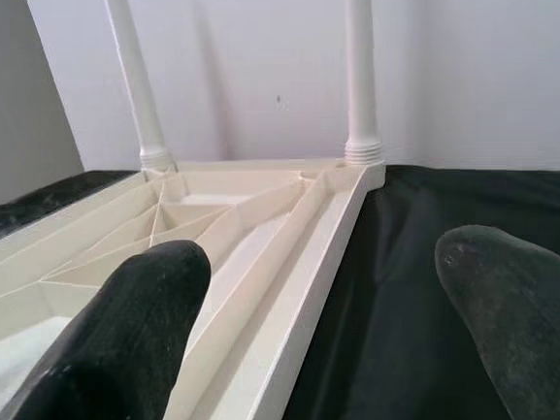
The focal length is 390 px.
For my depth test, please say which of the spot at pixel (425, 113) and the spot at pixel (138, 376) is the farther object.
the spot at pixel (425, 113)
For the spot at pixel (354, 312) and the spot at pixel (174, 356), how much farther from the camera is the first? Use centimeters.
21.7 centimeters
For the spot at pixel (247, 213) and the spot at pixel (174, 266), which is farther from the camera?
the spot at pixel (247, 213)
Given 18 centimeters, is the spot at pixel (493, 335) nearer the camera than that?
yes
